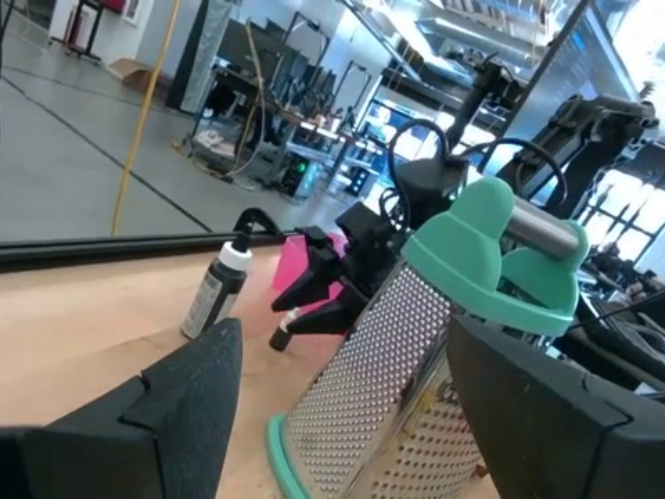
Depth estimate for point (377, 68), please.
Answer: Its depth is about 4.67 metres.
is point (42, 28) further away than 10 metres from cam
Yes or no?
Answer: no
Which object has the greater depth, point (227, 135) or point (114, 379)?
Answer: It's point (227, 135).
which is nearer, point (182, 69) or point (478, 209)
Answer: point (478, 209)
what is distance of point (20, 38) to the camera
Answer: About 4.97 metres.
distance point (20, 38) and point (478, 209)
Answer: It comes to 6.49 metres.
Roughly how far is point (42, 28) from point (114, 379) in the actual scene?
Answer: They're about 6.28 metres apart.
